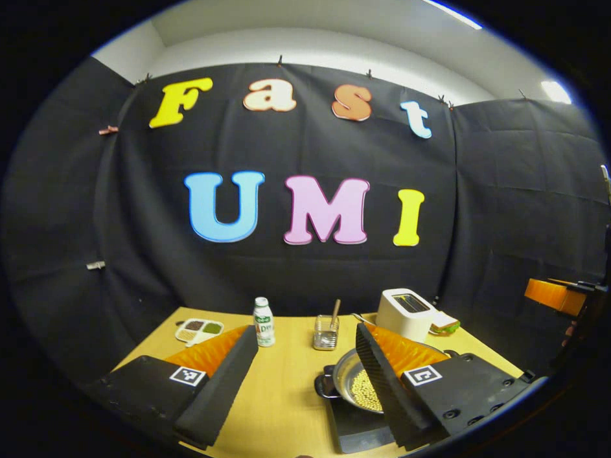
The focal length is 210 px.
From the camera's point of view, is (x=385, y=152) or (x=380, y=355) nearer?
(x=380, y=355)

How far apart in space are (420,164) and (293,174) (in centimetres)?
70.2

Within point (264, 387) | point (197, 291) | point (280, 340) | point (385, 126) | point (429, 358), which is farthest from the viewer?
point (385, 126)

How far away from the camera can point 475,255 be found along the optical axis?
90.6 cm

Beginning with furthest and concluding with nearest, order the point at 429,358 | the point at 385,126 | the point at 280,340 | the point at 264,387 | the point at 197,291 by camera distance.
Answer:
the point at 385,126 > the point at 197,291 > the point at 280,340 > the point at 264,387 > the point at 429,358

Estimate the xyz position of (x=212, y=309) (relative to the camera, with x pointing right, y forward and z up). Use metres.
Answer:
(-0.428, 0.819, -0.420)

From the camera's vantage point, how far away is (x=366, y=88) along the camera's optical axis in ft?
2.92

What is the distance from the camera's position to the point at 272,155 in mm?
833

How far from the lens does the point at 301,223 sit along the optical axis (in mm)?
874

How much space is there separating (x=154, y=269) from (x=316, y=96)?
4.028 ft

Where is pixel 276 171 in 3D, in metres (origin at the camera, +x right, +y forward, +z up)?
(-0.121, 0.841, 0.277)

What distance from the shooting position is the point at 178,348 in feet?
1.54

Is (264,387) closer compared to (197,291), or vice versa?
(264,387)

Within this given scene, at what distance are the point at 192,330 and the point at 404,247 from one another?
1.03 meters

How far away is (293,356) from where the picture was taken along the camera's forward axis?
1.713 ft

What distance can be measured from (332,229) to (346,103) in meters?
0.74

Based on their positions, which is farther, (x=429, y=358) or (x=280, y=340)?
(x=280, y=340)

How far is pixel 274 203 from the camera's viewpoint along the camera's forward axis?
0.85 metres

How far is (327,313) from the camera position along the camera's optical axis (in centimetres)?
92.4

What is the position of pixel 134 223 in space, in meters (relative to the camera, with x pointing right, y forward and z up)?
(-0.789, 0.716, 0.032)

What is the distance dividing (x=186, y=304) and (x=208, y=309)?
116 mm

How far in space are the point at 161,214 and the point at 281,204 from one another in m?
0.54

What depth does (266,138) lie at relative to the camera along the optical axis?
2.699 ft
